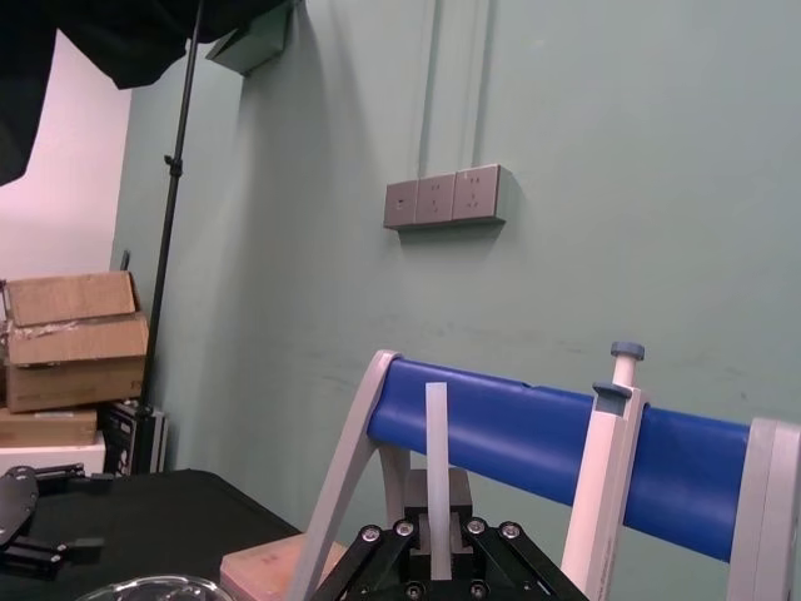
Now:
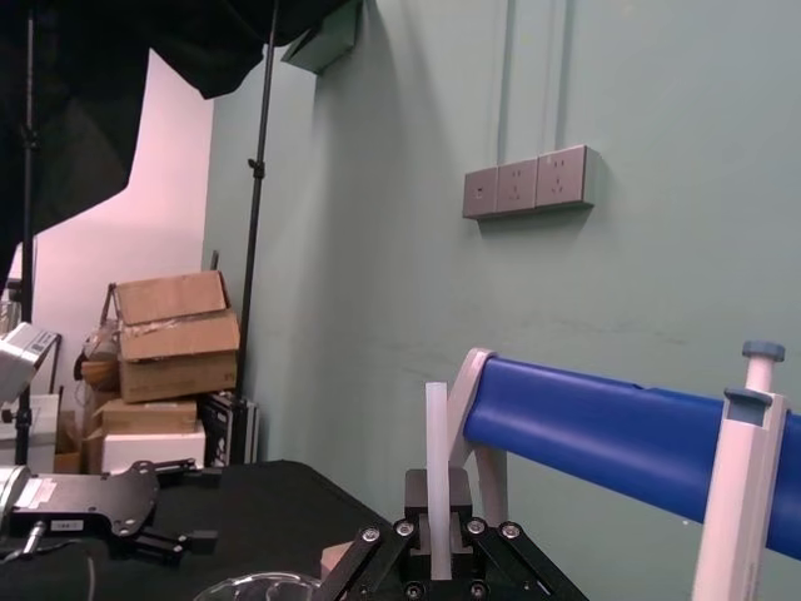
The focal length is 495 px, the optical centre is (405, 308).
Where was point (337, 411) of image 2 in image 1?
[251, 419]
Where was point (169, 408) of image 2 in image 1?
[64, 418]
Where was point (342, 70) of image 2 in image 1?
[270, 74]
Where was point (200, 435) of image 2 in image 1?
[100, 447]
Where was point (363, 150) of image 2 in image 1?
[288, 155]
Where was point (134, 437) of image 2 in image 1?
[20, 450]
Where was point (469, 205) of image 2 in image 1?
[390, 216]
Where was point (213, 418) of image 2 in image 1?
[116, 429]
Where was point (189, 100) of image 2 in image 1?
[102, 89]
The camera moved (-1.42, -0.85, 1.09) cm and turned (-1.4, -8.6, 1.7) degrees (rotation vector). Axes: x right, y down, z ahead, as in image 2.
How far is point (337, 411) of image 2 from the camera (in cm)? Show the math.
In image 1: (251, 419)
Lens distortion: small
Corrected for the turn = (251, 419) rotated by (1.4, 8.6, -1.7) degrees = (333, 406)
Disparity in y = 406 − 411 = -5 px, too small to triangulate
Depth ≈ 139.8 cm
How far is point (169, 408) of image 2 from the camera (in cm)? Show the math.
In image 1: (64, 418)
Lens distortion: small
Corrected for the turn = (64, 418) rotated by (1.4, 8.6, -1.7) degrees = (168, 405)
Disparity in y = 405 − 408 = -3 px, too small to triangulate
Depth ≈ 174.0 cm
